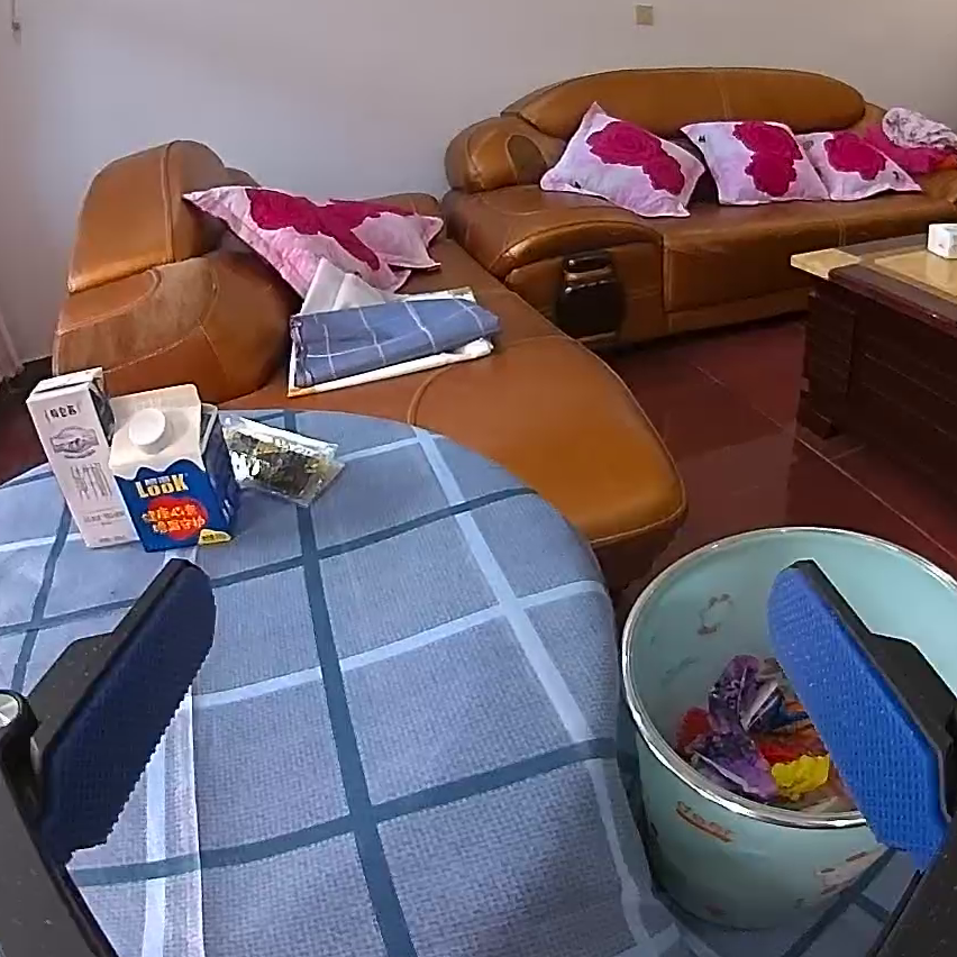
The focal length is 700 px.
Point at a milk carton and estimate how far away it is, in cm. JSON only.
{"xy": [166, 459], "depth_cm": 43.3}
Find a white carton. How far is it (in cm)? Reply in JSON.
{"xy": [73, 419], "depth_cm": 42.1}
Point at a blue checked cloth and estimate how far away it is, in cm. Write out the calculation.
Position in the image: (366, 338)
Edges: (294, 352), (497, 321)
Apparent span = √((497 - 294)² + (352 - 321)²) = 205 px
Physical span ≈ 37.8 cm
Distance = focal length × physical span / apparent span = 700 × 37.8 / 205 = 129.1 cm
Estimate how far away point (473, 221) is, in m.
2.199
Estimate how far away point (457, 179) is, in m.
2.543
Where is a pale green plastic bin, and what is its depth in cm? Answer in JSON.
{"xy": [735, 860], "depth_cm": 28.4}
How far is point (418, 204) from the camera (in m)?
2.453
